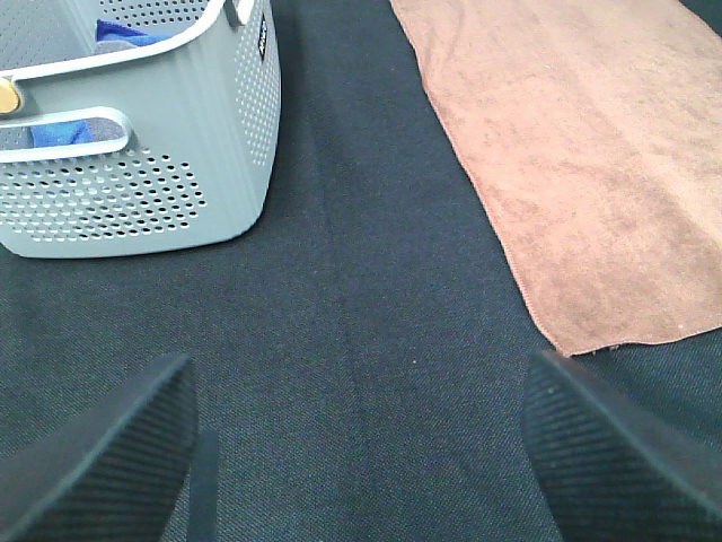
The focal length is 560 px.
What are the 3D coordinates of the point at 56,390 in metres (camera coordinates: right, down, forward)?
(-0.216, 0.103, 0.402)

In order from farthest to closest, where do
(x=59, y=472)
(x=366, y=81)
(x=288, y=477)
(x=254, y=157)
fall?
(x=366, y=81), (x=254, y=157), (x=288, y=477), (x=59, y=472)

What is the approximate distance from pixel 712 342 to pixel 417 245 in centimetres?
21.7

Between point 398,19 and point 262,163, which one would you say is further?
point 398,19

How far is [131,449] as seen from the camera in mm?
89

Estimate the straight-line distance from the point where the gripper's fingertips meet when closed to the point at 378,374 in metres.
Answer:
0.274

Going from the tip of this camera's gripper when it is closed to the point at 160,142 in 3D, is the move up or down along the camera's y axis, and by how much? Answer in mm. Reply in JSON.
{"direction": "up", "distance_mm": 102}

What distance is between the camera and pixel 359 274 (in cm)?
44.4

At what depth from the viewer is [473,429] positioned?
358mm

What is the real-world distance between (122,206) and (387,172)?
0.229 meters

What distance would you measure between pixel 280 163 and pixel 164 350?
211 millimetres

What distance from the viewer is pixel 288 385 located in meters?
0.388

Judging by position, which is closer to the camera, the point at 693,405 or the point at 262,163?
the point at 693,405

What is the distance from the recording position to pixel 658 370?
37.3cm

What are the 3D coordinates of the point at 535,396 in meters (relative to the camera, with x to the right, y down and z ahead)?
(0.036, 0.031, 0.114)

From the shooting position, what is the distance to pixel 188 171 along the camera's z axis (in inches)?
15.97

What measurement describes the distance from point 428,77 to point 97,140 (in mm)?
355

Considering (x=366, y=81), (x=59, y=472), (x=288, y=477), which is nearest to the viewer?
(x=59, y=472)

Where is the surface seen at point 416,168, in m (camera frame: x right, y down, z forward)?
(0.054, -0.072, 0.518)

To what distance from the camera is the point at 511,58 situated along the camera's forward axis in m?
0.616

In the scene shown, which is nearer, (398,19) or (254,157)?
(254,157)

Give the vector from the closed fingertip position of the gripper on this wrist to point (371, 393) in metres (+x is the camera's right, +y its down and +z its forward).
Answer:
(0.009, 0.068, 0.259)

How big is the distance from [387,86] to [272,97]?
0.468ft

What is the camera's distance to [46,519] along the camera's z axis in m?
0.065

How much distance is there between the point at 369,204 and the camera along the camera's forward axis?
0.493m

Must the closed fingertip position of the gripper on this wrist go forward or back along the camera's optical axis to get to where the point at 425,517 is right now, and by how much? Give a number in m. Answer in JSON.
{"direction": "forward", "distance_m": 0.207}

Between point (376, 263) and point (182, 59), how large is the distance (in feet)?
0.680
